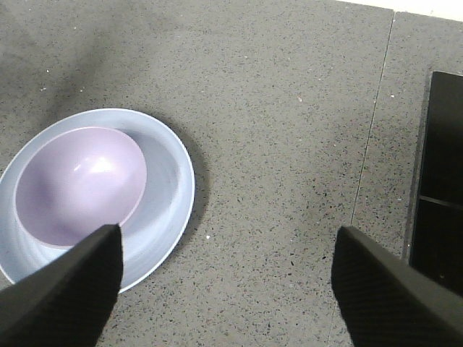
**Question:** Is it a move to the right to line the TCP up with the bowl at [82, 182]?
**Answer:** no

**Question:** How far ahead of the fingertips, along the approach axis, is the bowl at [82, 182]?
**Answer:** Estimated 283 mm.

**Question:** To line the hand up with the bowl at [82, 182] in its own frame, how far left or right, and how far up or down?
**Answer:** Move 171 mm to the left and 102 mm down.

